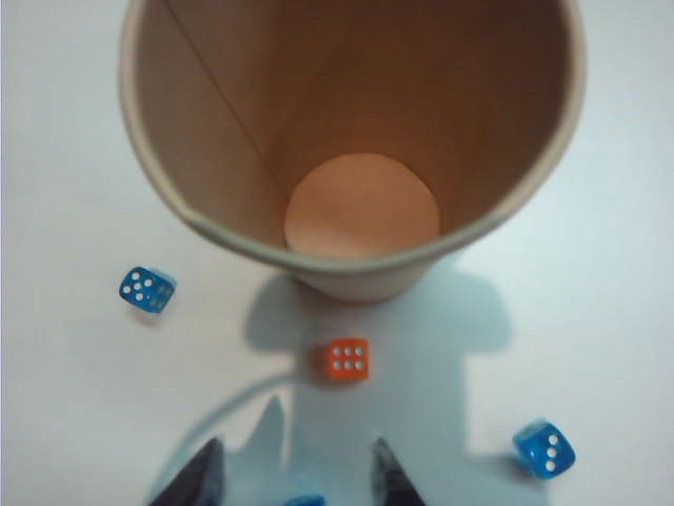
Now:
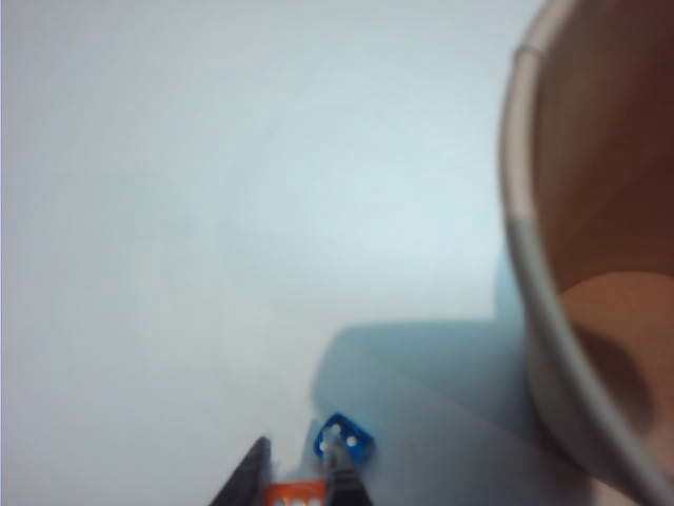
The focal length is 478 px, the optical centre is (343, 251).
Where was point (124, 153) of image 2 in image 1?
out of view
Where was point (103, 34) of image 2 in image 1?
out of view
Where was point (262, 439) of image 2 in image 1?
on the gripper
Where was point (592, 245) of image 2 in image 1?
[314, 126]
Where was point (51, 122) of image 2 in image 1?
out of view
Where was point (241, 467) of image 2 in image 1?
on the gripper
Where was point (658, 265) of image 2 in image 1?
[373, 143]
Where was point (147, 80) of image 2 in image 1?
out of view
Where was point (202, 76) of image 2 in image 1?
out of view
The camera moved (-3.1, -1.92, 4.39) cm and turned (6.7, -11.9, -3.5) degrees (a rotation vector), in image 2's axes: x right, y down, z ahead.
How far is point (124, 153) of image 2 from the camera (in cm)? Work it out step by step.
Same point in image 1: out of view, so can't triangulate
Depth ≈ 18.8 cm
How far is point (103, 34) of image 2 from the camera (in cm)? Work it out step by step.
Same point in image 1: out of view, so can't triangulate
Depth ≈ 21.9 cm
